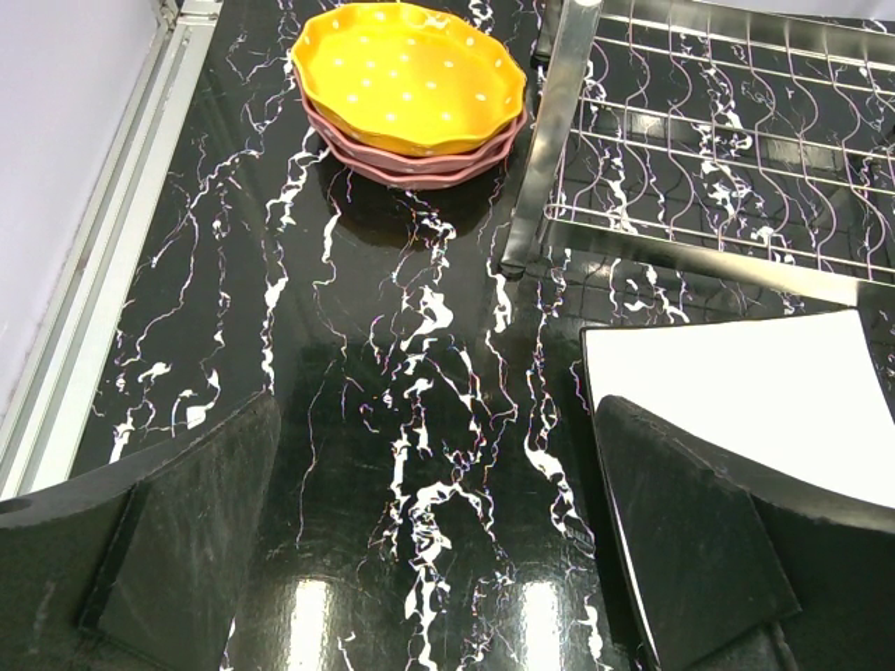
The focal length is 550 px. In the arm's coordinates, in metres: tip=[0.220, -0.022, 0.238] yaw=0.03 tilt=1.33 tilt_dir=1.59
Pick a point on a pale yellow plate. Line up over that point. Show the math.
Pale yellow plate: pixel (409, 80)
Going straight down, the gripper lands at: (425, 528)
Error right in the picture ≈ -0.026 m
Error up in the picture ≈ 0.360 m
Picture right, in the arm's axes = (cos(yaw), sin(yaw)) = (cos(0.03), sin(0.03)) = (1.000, 0.030)
Picture up, in the arm's axes = (-sin(yaw), cos(yaw)) = (-0.030, 1.000)
Move = error right × picture right + error up × picture up = -0.026 × (1.000, 0.030) + 0.360 × (-0.030, 1.000) = (-0.037, 0.359) m
Goal = tip + move = (0.220, -0.022) + (-0.037, 0.359) = (0.183, 0.337) m
Length of the move = √((-0.037)² + 0.359²) = 0.361 m
Already lined up (within 0.02 m)? 0.361 ≥ 0.02, so no
